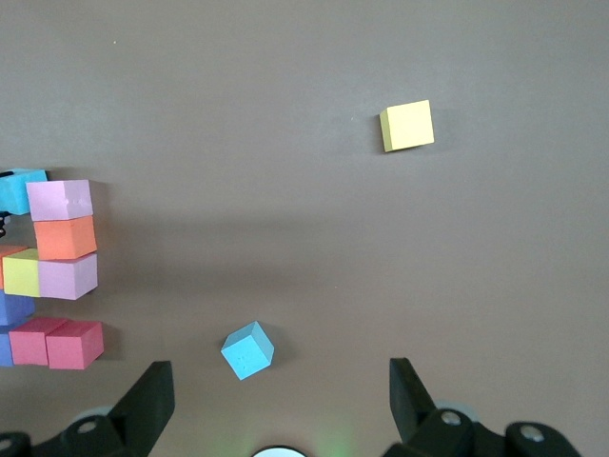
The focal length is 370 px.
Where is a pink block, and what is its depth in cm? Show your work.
Pixel: (74, 345)
Edge pixels: (75, 321), (75, 368)
Apparent span = 368 - 321 = 47 px
Actual span ≈ 8.2 cm
Distance = focal length * actual span / apparent span = 370 * 8.2 / 47 = 64.6 cm
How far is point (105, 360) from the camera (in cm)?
67.3
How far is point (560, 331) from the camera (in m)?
0.619
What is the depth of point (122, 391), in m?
0.682
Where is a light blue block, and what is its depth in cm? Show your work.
Pixel: (248, 349)
Edge pixels: (227, 362), (268, 339)
Apparent span = sqrt((268 - 227)^2 + (362 - 339)^2) = 47 px
Actual span ≈ 7.5 cm
Distance = focal length * actual span / apparent span = 370 * 7.5 / 47 = 59.0 cm
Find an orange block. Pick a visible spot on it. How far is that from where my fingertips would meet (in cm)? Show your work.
Where the fingertips would meet: at (282, 364), depth ≈ 16.4 cm
Orange block: at (64, 240), depth ≈ 56.6 cm
Forward = object depth - fingertip depth = 56.6 - 16.4 = 40.2 cm
Right of the fingertips ≈ -36.5 cm
Down from the fingertips ≈ -4.4 cm
Distance = sqrt(forward^2 + right^2 + down^2) = sqrt(40.2^2 + (-36.5)^2 + (-4.4)^2) = 54.5 cm
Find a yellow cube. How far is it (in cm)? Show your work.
Pixel: (406, 128)
Edge pixels: (403, 105), (410, 146)
Apparent span = sqrt((410 - 403)^2 + (146 - 105)^2) = 42 px
Actual span ≈ 5.7 cm
Distance = focal length * actual span / apparent span = 370 * 5.7 / 42 = 50.2 cm
